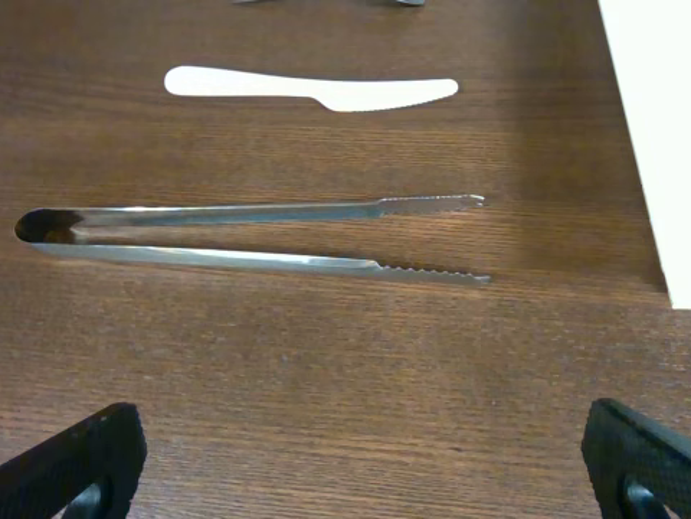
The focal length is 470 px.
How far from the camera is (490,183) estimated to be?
0.228 metres

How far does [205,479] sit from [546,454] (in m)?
0.132

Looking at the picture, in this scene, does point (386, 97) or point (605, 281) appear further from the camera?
point (386, 97)

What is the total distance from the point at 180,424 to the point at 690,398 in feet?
0.667

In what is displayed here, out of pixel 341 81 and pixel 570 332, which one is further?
pixel 341 81

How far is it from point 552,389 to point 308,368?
0.099 meters

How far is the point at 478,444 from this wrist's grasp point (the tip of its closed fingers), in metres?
0.101

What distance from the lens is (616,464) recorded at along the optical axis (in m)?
0.082

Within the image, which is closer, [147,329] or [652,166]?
[652,166]

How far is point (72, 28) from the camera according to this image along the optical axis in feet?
1.095

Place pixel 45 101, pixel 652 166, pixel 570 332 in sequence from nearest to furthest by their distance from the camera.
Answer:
pixel 652 166 < pixel 570 332 < pixel 45 101

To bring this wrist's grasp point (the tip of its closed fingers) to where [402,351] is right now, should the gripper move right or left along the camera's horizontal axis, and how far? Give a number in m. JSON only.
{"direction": "right", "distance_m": 0.021}

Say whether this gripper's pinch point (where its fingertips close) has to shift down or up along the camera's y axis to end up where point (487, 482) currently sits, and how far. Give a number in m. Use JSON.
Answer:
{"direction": "down", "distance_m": 0.049}

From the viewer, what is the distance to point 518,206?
0.220m

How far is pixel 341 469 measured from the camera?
180mm

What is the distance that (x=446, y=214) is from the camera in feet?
0.733

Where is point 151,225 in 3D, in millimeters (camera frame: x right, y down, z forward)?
(-100, -18, 247)

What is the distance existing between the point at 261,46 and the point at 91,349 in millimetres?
202

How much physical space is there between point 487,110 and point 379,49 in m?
0.079

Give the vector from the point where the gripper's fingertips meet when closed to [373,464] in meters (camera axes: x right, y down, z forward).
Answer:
(0.007, 0.045, 0.084)

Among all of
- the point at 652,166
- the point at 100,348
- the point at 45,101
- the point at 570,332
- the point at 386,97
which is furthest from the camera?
the point at 45,101

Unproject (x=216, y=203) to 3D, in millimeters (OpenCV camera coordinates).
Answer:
(-67, -29, 246)

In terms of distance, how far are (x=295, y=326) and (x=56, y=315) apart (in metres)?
0.119

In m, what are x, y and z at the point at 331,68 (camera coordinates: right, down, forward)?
(-0.008, -0.114, 0.280)

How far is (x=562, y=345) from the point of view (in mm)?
188

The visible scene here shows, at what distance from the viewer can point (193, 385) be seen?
204mm

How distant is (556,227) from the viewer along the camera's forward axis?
0.697 ft
